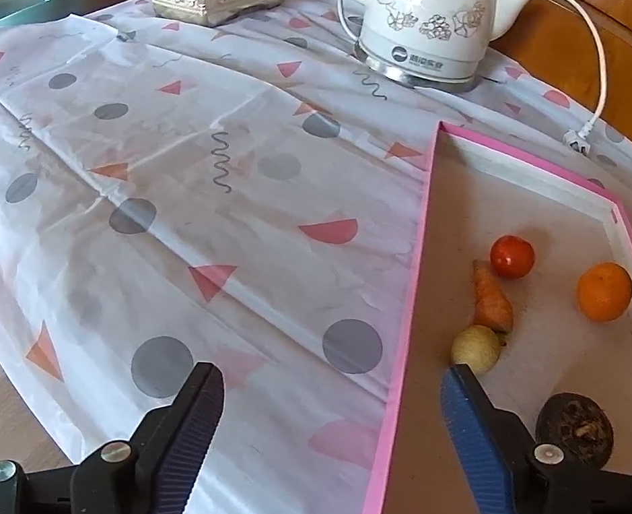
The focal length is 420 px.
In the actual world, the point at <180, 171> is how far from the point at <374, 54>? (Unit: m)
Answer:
~0.27m
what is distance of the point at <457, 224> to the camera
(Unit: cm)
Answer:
~27cm
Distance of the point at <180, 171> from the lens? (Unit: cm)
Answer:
~27cm
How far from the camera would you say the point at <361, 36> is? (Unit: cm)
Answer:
~43cm
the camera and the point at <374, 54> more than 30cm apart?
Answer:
yes
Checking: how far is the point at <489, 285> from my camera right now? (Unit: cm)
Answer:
~22cm
